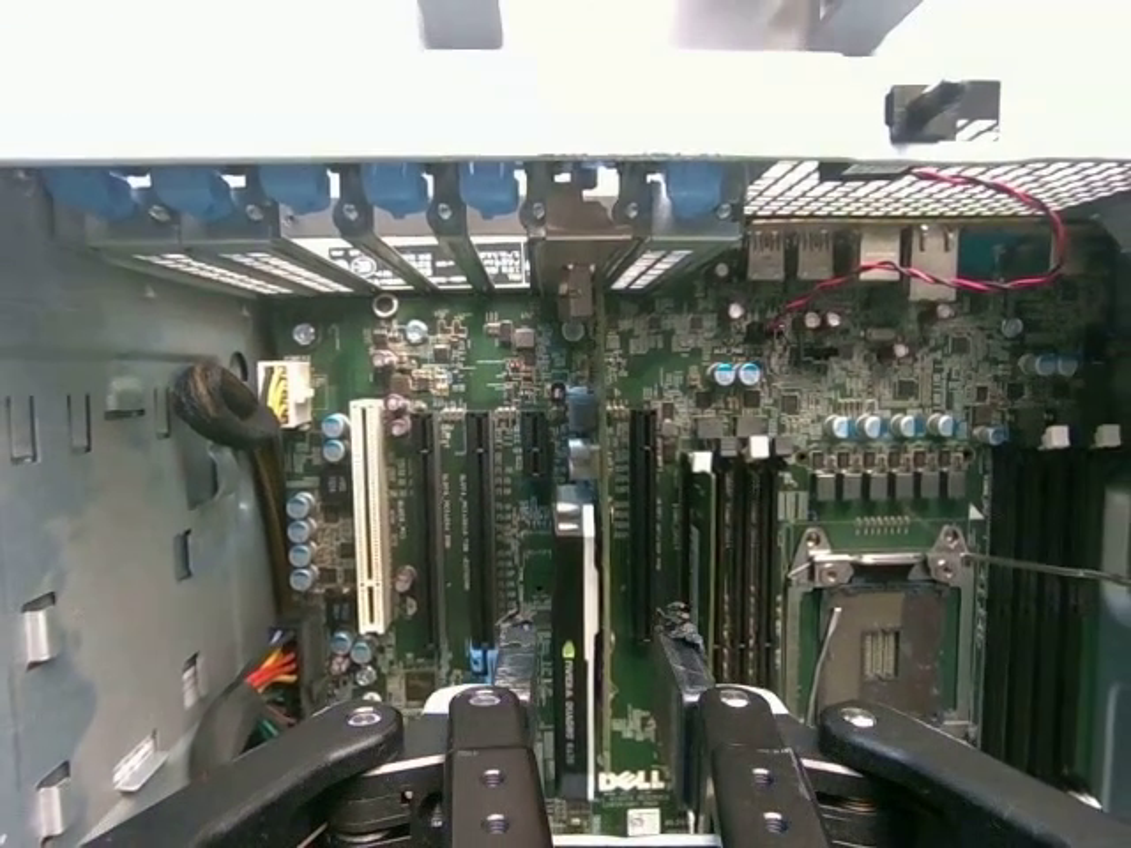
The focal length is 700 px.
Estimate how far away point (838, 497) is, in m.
0.267
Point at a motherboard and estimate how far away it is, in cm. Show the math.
Position in the image: (732, 469)
Edge pixels: (297, 593), (990, 487)
Apparent span = √((990 - 297)² + (593 - 487)²) = 701 px
Real span ≈ 27.4 cm
Depth = focal length · real span / apparent span = 700 · 27.4 / 701 = 27.4 cm
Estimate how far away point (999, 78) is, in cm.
11.3
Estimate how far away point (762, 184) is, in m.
0.188
